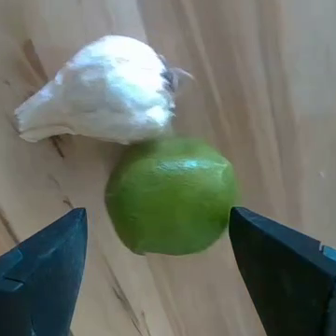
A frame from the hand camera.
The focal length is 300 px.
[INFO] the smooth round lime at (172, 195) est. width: 4.9 centimetres.
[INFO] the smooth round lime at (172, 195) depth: 10.5 centimetres.
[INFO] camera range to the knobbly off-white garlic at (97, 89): 9.5 centimetres.
